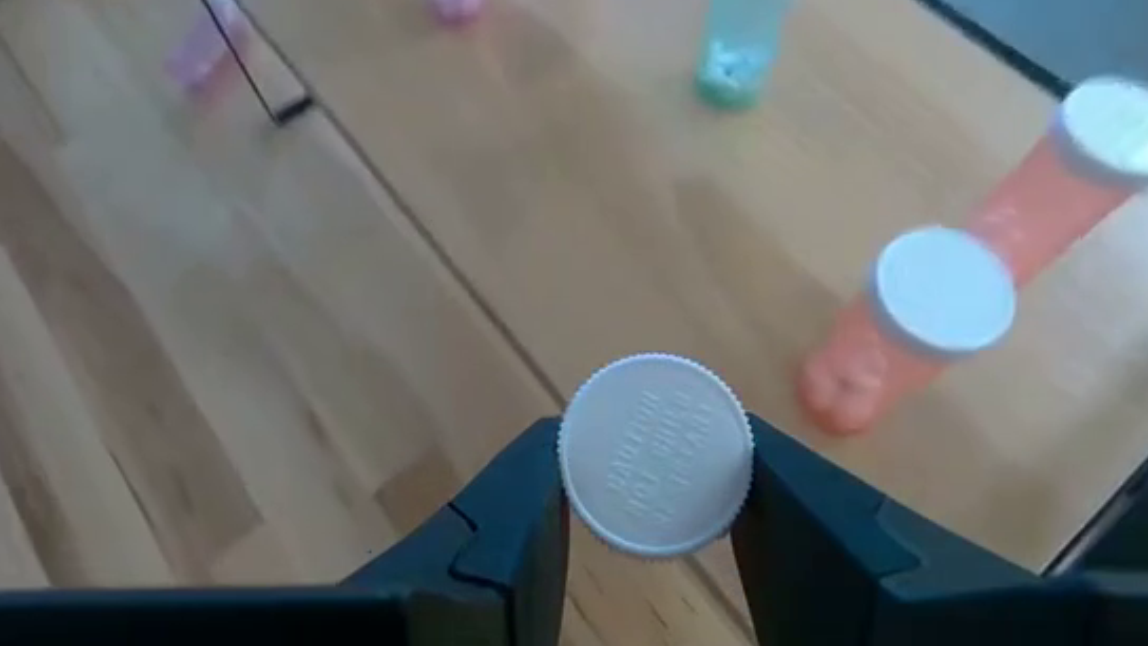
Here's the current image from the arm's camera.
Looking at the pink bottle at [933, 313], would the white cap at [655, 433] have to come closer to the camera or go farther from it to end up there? farther
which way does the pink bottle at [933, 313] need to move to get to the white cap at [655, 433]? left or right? left
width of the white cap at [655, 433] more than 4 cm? no
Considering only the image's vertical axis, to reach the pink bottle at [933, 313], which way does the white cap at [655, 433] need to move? up
